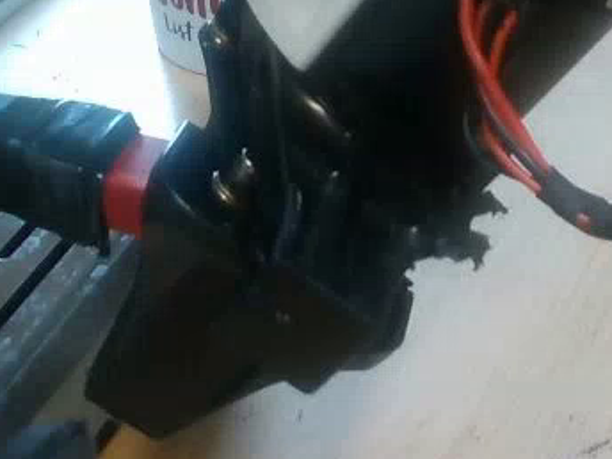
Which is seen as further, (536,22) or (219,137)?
(219,137)

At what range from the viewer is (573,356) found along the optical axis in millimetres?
396

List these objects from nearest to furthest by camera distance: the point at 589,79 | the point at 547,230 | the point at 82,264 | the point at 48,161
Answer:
the point at 48,161 → the point at 82,264 → the point at 547,230 → the point at 589,79

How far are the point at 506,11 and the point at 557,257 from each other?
0.258 m

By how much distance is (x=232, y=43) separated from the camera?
8.50 inches

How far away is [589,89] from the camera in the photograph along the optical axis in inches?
20.74

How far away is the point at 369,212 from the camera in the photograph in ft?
0.702

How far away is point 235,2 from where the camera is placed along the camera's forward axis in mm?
214

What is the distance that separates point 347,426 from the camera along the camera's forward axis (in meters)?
0.377

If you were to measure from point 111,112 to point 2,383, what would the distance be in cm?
11.2

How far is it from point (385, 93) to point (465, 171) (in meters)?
0.024

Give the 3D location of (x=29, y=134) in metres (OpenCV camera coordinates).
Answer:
(-0.060, -0.021, 0.245)

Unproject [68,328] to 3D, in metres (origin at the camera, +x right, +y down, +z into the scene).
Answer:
(-0.073, 0.031, 0.344)

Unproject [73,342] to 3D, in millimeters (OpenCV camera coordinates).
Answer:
(-71, 35, 343)

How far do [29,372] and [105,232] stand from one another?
96 millimetres

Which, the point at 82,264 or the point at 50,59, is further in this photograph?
the point at 50,59

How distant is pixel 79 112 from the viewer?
250 millimetres

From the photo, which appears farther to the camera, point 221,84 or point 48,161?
point 48,161

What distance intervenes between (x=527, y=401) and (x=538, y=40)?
0.686ft

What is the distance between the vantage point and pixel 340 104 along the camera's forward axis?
0.209 m

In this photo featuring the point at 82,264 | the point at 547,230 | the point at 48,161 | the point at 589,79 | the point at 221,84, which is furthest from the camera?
the point at 589,79

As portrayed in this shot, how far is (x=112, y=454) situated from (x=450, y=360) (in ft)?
0.405

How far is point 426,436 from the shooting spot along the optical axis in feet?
1.217
